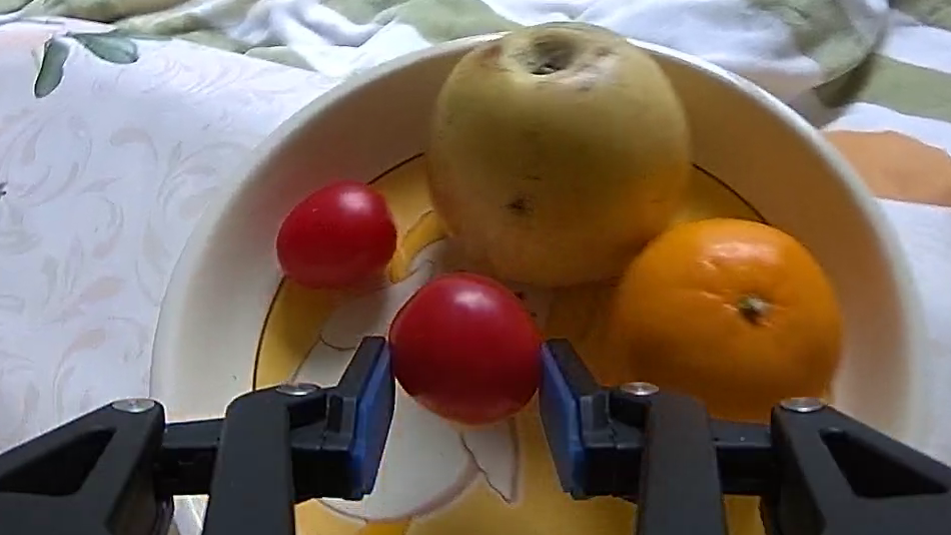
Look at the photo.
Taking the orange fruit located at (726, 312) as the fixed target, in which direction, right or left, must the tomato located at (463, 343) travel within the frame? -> right
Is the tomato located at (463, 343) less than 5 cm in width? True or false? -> true
